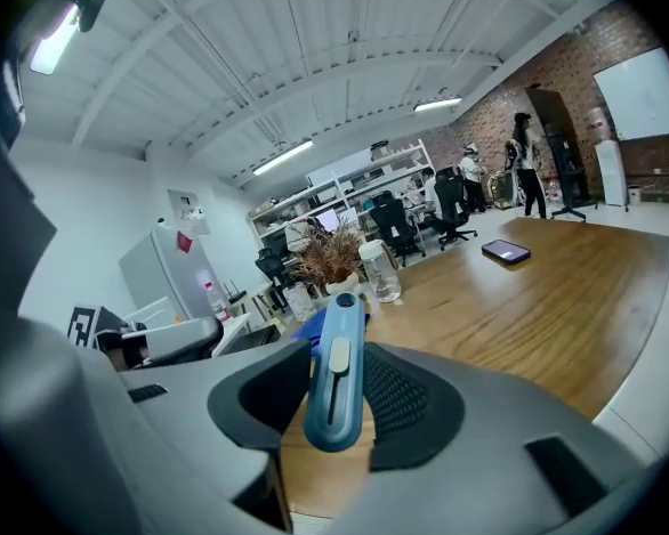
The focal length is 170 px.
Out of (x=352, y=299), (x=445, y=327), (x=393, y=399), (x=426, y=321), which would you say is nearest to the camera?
(x=393, y=399)

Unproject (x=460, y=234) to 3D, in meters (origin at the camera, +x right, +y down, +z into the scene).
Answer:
(1.903, -0.483, 2.205)

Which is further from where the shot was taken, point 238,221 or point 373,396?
point 238,221

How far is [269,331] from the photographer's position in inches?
47.16

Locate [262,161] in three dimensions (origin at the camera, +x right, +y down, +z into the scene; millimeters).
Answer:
(-1480, -2110, 2977)

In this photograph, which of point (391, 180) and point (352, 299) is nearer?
point (352, 299)

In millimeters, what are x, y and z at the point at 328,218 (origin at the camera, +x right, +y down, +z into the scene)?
(-104, -779, 2663)

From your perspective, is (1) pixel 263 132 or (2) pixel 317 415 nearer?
(2) pixel 317 415

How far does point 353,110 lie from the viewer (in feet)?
7.843

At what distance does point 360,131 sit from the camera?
302.3 cm

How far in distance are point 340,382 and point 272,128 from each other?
123.90 inches

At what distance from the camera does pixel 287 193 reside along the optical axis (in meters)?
3.605

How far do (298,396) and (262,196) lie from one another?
4.175m

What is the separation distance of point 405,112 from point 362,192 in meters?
2.087

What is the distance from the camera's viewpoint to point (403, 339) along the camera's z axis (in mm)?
291

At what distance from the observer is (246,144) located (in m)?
2.245

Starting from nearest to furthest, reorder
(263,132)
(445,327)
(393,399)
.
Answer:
(393,399) → (445,327) → (263,132)

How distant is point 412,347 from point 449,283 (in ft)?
0.691

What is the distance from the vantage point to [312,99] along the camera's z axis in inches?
72.74

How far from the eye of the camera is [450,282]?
37.5cm

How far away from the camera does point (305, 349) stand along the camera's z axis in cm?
9.9

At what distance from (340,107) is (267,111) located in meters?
1.351

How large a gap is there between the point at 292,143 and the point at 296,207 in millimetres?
1277
